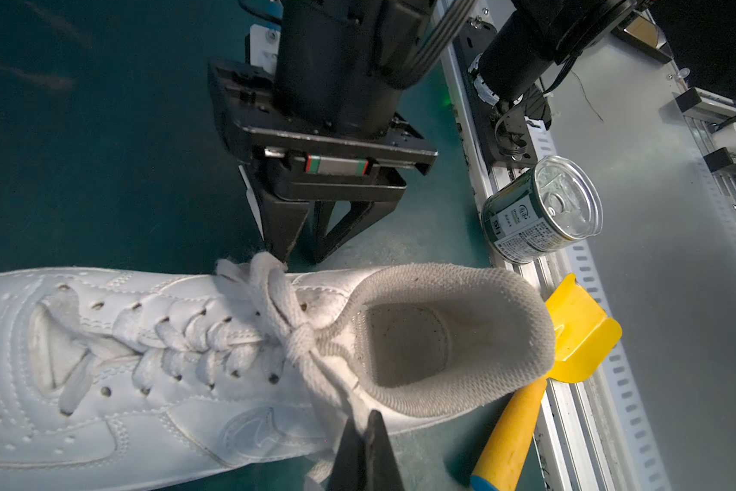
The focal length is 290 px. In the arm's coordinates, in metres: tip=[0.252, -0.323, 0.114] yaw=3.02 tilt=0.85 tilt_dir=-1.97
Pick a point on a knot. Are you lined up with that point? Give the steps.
Knot: at (301, 342)
Going straight down, the gripper lands at: (311, 398)
Gap right in the picture ≈ -0.019 m
Gap up in the picture ≈ 0.025 m
Picture right, in the arm's axes = (cos(yaw), sin(yaw)) = (cos(3.02), sin(3.02)) = (-0.993, 0.121)
Picture up, in the arm's axes = (-sin(yaw), cos(yaw)) = (-0.121, -0.993)
Move = gap right * picture right + gap up * picture up = -0.019 * (-0.993, 0.121) + 0.025 * (-0.121, -0.993) = (0.016, -0.027) m
Target = tip + move = (0.252, -0.323) + (0.016, -0.027) = (0.268, -0.350) m
Distance to move = sqrt(0.016^2 + (-0.027)^2) = 0.031 m
Lined up (within 0.02 m)? 0.031 >= 0.02, so no
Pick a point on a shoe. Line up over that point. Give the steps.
Shoe: at (131, 380)
Going straight down, the gripper lands at: (311, 398)
Gap right in the picture ≈ -0.077 m
Gap up in the picture ≈ 0.013 m
Picture right, in the arm's axes = (cos(yaw), sin(yaw)) = (cos(3.02), sin(3.02)) = (-0.993, 0.121)
Picture up, in the arm's axes = (-sin(yaw), cos(yaw)) = (-0.121, -0.993)
Move = gap right * picture right + gap up * picture up = -0.077 * (-0.993, 0.121) + 0.013 * (-0.121, -0.993) = (0.075, -0.022) m
Target = tip + move = (0.252, -0.323) + (0.075, -0.022) = (0.327, -0.345) m
Distance to move = sqrt(0.075^2 + (-0.022)^2) = 0.078 m
Lined up before moving (within 0.02 m)? 0.078 >= 0.02, so no
